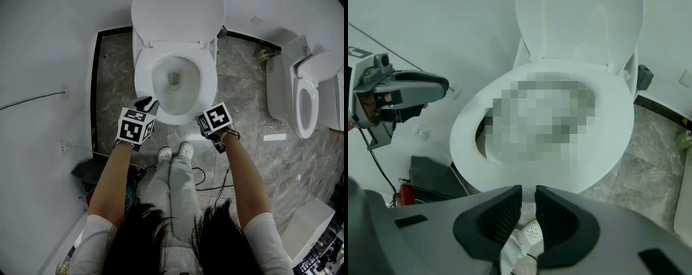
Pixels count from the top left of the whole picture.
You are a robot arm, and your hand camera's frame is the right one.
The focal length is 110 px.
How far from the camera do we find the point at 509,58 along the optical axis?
0.817m

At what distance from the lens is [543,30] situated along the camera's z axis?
0.257 m

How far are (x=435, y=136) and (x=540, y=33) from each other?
798mm

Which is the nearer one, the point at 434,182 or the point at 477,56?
the point at 434,182

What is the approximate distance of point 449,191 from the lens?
552 mm

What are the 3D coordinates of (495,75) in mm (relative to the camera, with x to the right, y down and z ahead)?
(-207, -499, 805)

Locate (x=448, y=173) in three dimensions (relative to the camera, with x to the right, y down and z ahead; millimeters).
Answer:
(-490, 252, 671)

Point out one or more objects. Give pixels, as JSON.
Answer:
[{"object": "seat", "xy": [617, 132]}]

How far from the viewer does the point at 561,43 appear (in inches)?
10.23

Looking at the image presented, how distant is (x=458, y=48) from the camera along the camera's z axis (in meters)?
0.523

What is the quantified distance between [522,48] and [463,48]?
1.598ft

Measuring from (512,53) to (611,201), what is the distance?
4.162 ft

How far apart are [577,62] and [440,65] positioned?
720 mm

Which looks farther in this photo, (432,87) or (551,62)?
(551,62)

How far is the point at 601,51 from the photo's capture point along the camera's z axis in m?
0.204

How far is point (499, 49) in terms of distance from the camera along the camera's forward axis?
719 mm

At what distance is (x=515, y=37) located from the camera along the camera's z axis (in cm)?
66.9

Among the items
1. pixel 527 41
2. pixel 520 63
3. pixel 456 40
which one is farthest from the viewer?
pixel 456 40
